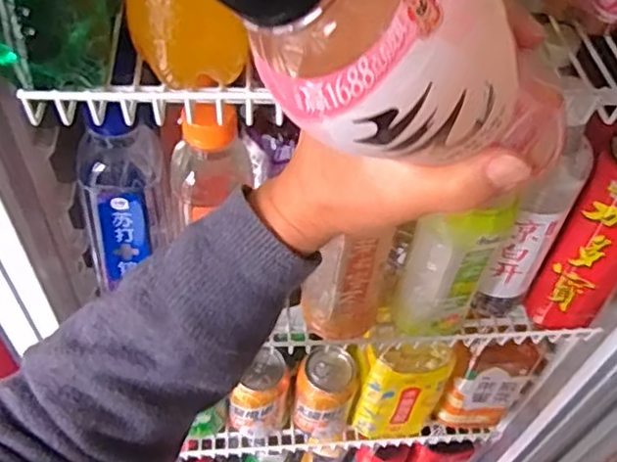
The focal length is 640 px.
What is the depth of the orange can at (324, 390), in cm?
70.0
